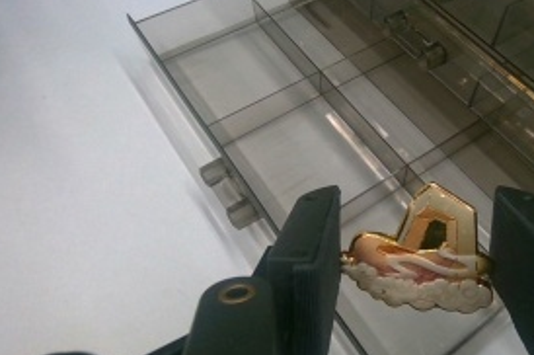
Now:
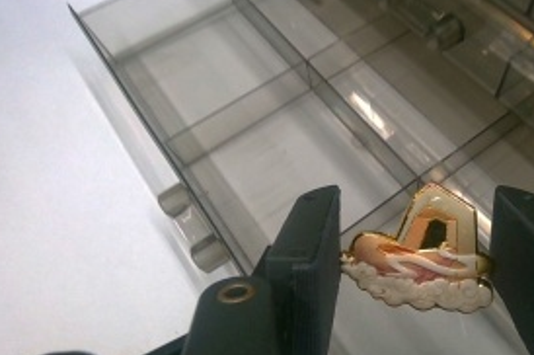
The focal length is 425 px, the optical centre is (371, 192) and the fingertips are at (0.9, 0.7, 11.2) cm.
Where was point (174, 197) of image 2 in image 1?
[212, 170]
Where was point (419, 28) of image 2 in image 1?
[413, 51]
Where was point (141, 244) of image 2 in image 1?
[178, 209]
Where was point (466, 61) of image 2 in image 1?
[446, 78]
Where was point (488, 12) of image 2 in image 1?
[464, 43]
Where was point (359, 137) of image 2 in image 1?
[359, 135]
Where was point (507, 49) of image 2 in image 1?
[477, 72]
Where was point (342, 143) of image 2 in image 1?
[343, 139]
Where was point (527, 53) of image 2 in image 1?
[492, 75]
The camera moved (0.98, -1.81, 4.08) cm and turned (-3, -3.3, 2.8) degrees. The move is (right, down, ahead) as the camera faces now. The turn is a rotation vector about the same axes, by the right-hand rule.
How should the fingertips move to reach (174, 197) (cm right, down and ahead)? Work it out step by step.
Match in image 1: (212, 170)
Lens distortion: small
With the camera's turn undone = (212, 170) rotated by (3, 3.3, -2.8) degrees = (237, 155)
Shift in x = 237 − 174 = 63 px
Pixels from centre = 237 − 371 = -134 px
Depth = (focal length × move right − pixels from centre × move ahead) / shift = (425 × 0.98 − (-134) × 4.08) / 63 = (416.5 − (-546.72)) / 63 = 963.22 / 63 = 15.3 cm
Right of the camera = (x − centre x) × depth / focal length = (174 − 371) × 15.3 / 425 = -7.1 cm
Down from the camera = (y − centre y) × depth / focal length = (197 − 192) × 15.3 / 425 = 0.2 cm
From the fingertips = (right, down, depth) − fingertips = (-7.1, 0.2, 15.3) − (0.9, 0.7, 11.2) = (-8.0, -0.5, 4.1) cm
Between the fingers? no
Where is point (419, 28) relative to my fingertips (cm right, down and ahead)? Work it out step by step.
Match in image 1: (413, 51)
Lens distortion: small
With the camera's turn undone = (413, 51) rotated by (3, 3.3, -2.8) degrees = (431, 22)
Shift in x = 431 − 419 = 12 px
Pixels from centre = 431 − 371 = 60 px
Depth = (focal length × move right − pixels from centre × move ahead) / shift = (425 × 0.98 − 60 × 4.08) / 12 = (416.5 − 244.8) / 12 = 171.7 / 12 = 14.3 cm
Right of the camera = (x − centre x) × depth / focal length = (419 − 371) × 14.3 / 425 = 1.6 cm
Down from the camera = (y − centre y) × depth / focal length = (28 − 192) × 14.3 / 425 = -5.5 cm
From the fingertips = (right, down, depth) − fingertips = (1.6, -5.5, 14.3) − (0.9, 0.7, 11.2) = (0.7, -6.2, 3.1) cm
Between the fingers? no
